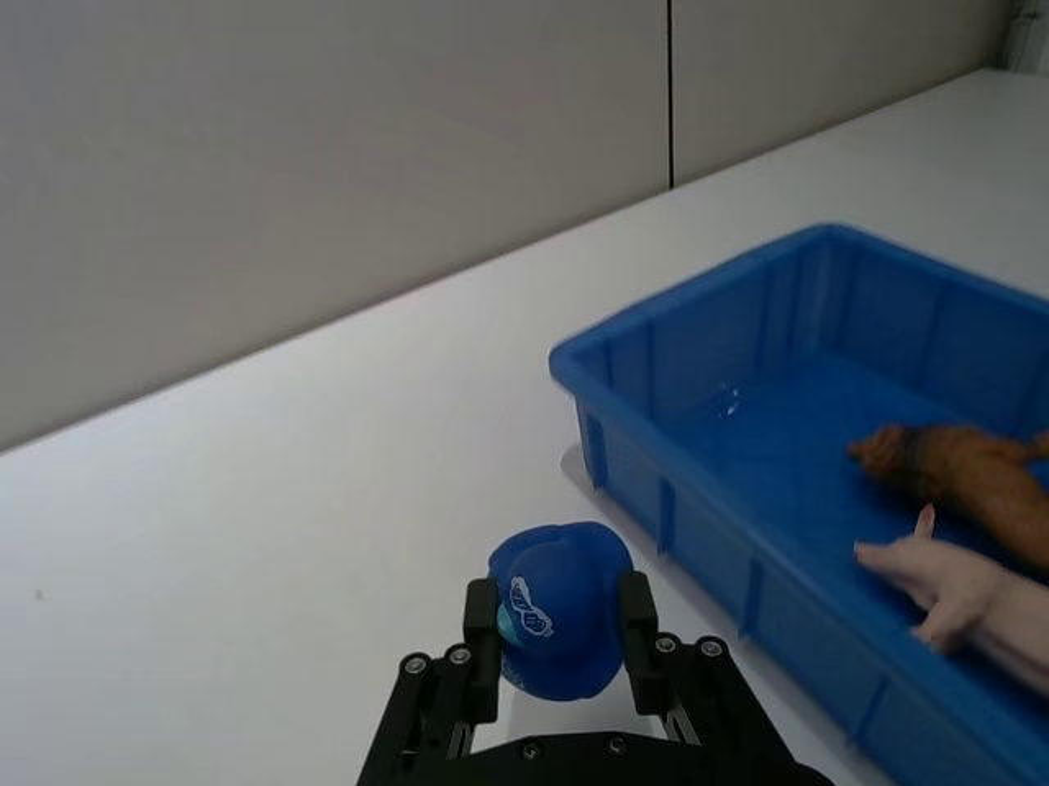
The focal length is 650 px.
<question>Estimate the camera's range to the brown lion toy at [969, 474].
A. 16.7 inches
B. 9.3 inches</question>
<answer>B</answer>
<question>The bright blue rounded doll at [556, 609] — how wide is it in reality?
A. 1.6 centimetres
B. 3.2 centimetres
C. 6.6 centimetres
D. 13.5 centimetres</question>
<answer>B</answer>
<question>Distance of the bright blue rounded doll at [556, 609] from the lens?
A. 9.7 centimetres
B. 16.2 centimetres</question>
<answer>B</answer>
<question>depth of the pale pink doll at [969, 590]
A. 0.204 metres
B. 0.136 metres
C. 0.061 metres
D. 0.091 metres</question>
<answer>A</answer>
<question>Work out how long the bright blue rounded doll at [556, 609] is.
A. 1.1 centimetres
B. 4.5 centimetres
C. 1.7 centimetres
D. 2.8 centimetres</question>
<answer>B</answer>
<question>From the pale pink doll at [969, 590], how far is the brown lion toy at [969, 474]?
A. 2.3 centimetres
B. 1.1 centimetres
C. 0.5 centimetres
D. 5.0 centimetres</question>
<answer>D</answer>
